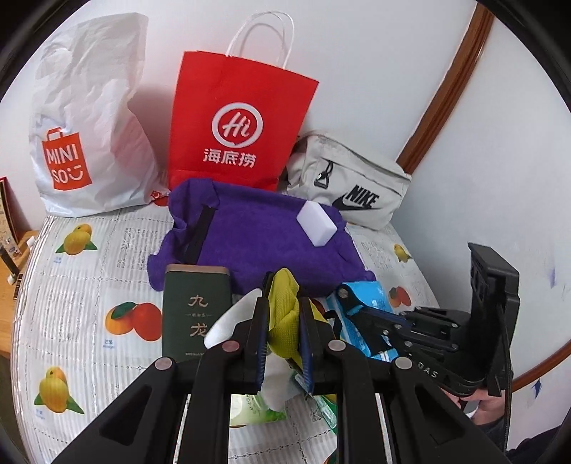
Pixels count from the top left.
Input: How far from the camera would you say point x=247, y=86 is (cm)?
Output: 27.0
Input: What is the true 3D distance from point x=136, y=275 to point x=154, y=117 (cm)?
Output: 32.6
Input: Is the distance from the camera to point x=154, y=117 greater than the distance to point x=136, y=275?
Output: yes
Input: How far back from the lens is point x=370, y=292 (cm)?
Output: 32.2
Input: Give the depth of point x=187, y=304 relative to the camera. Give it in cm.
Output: 21.0
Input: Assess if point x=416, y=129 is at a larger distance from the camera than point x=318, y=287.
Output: yes
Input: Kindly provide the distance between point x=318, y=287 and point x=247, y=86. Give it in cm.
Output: 33.8
